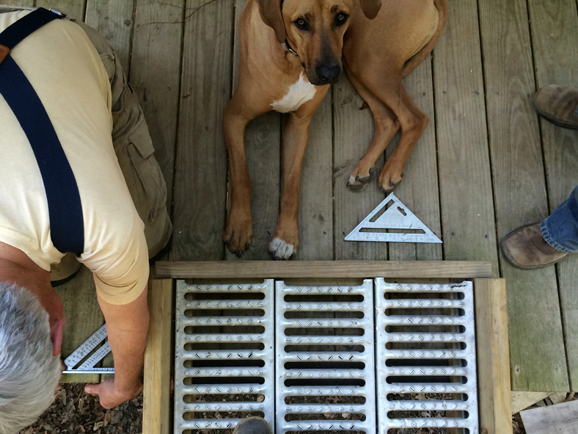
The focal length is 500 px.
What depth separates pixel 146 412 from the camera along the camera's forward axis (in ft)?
5.99

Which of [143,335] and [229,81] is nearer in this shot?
[143,335]

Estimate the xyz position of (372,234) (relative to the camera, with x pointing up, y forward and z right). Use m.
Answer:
(-0.08, 2.25, 0.38)

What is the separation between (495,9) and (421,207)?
1126 mm

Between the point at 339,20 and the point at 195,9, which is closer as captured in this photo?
the point at 339,20

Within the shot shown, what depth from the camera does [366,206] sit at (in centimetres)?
229

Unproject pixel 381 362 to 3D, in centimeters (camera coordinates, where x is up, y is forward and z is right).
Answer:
(-58, 202, 37)

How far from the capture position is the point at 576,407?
2.28 meters

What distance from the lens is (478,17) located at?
2.51m

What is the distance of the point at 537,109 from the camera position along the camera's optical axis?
2402mm

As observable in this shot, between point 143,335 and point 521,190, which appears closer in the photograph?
point 143,335

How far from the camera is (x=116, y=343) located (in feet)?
5.51

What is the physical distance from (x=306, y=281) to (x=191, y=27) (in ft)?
4.46

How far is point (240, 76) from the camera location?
2.12 m

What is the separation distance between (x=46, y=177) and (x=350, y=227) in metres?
1.41

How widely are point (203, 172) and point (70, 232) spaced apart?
1.12 meters

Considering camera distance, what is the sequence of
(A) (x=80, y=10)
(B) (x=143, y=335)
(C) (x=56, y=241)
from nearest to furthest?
(C) (x=56, y=241)
(B) (x=143, y=335)
(A) (x=80, y=10)

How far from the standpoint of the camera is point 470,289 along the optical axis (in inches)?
80.3

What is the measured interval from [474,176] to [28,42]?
1.91 metres

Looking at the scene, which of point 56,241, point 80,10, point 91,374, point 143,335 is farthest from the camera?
point 80,10

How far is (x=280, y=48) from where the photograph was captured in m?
1.90

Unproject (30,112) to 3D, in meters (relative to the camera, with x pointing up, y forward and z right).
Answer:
(0.25, 1.19, -0.63)

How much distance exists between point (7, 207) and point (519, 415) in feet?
7.42
